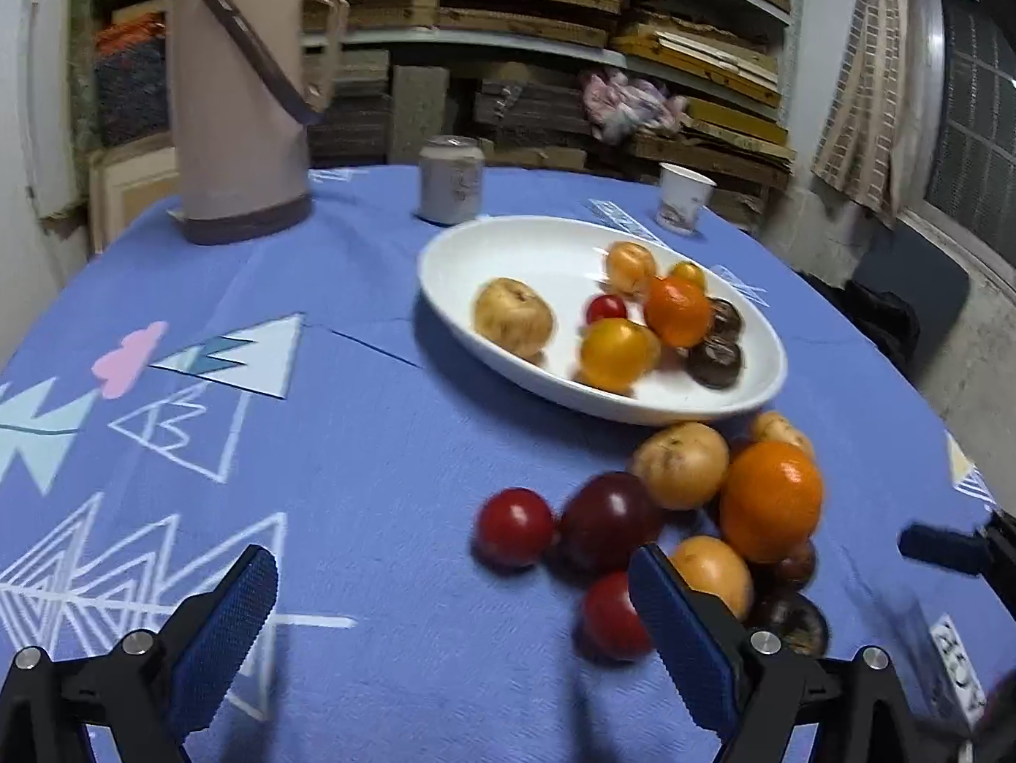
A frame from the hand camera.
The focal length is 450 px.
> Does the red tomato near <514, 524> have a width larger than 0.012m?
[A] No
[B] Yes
B
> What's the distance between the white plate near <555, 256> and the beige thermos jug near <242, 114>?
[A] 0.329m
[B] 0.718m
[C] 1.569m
A
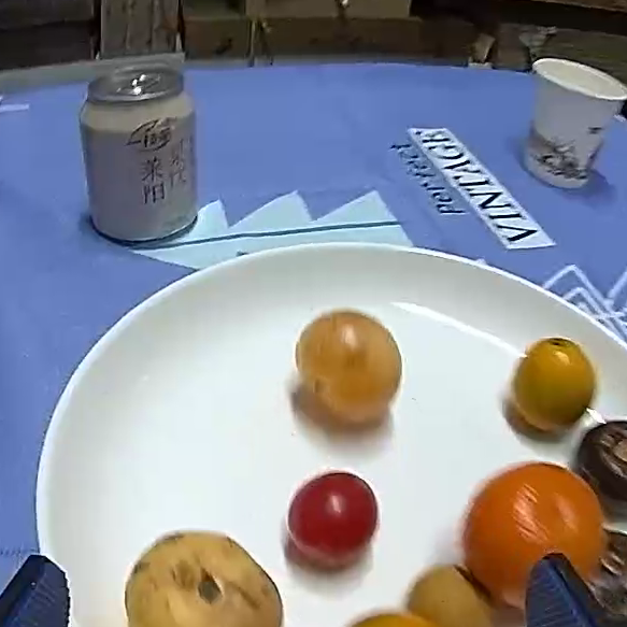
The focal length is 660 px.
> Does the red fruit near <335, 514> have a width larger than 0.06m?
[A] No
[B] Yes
A
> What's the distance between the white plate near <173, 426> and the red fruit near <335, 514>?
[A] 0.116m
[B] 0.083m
B
